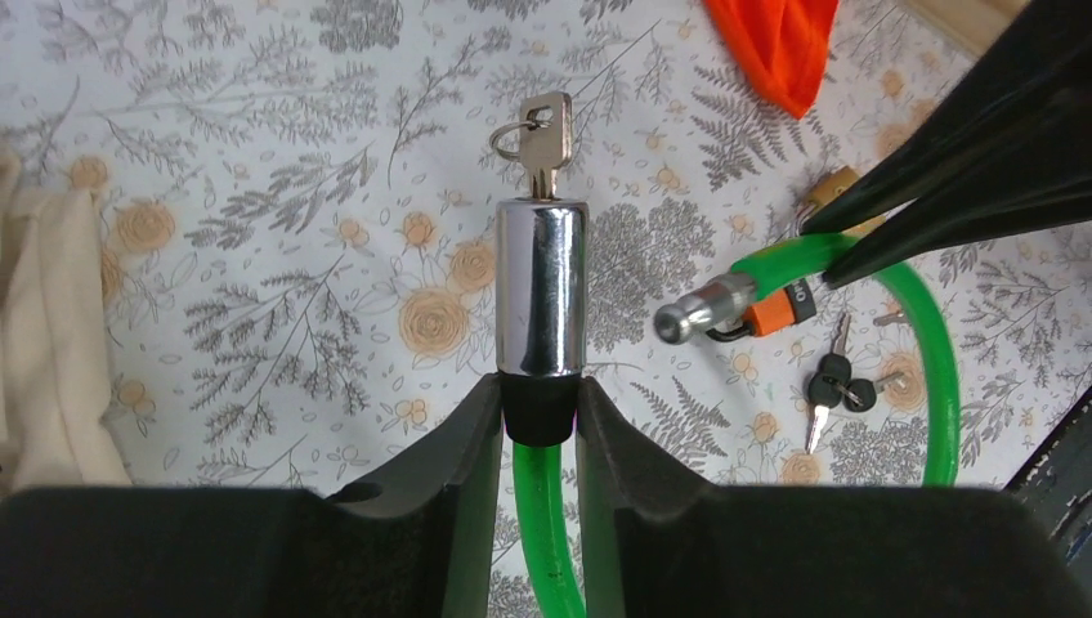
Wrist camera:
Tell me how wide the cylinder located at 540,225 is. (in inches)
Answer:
0.8 in
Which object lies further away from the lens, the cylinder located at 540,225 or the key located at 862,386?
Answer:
The key
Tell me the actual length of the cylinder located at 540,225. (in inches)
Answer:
1.5 in
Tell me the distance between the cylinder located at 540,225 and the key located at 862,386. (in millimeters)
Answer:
338 mm
